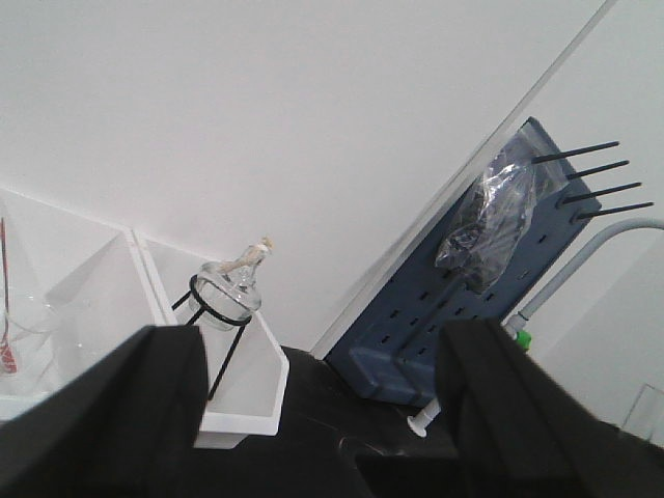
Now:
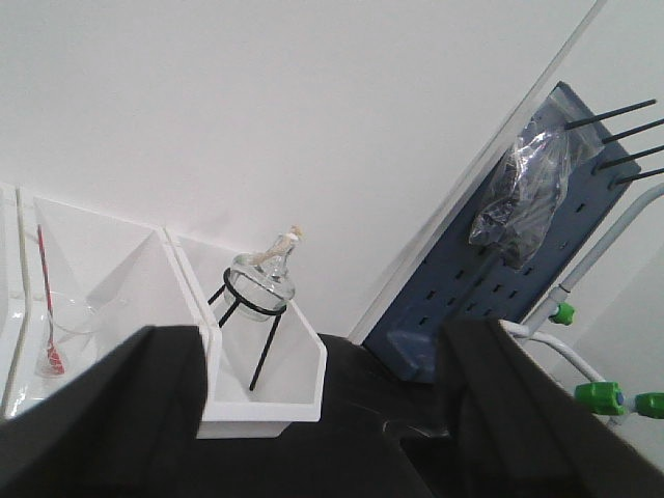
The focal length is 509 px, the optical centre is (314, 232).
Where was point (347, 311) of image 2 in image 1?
[311, 326]
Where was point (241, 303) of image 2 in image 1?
[206, 311]
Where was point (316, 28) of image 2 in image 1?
[302, 45]
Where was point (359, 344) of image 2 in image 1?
[321, 359]
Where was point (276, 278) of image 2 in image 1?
[243, 288]
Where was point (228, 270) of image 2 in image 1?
[195, 277]
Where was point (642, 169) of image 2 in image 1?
[603, 206]
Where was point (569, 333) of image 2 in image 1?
hidden
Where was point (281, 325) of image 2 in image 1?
[245, 335]
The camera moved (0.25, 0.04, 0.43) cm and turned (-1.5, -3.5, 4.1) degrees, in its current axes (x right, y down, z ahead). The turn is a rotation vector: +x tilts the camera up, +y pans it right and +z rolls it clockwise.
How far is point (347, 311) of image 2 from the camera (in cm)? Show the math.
Match in image 1: (311, 326)
Lens distortion: small
With the camera's turn undone = (311, 326) rotated by (1.5, 3.5, -4.1) degrees = (348, 311)
Disparity in x = 348 − 347 = 1 px, too small to triangulate
Estimated depth ≈ 88.7 cm
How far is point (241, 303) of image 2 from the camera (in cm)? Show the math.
Match in image 1: (206, 311)
Lens distortion: small
With the camera's turn undone = (206, 311) rotated by (1.5, 3.5, -4.1) degrees = (244, 303)
Disparity in x = 244 − 241 = 3 px, too small to triangulate
Estimated depth ≈ 54.2 cm
